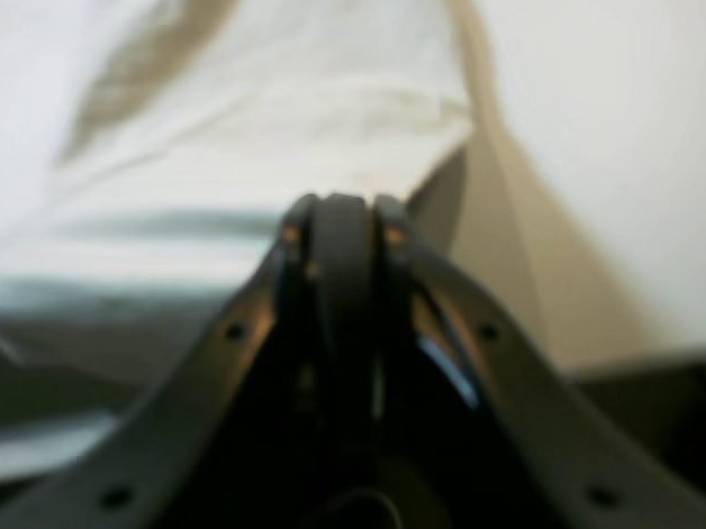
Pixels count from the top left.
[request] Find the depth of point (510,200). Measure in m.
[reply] 0.243
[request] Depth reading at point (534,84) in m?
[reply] 0.258
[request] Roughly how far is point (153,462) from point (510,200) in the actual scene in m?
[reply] 0.203
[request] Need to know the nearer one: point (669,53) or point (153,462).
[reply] point (153,462)
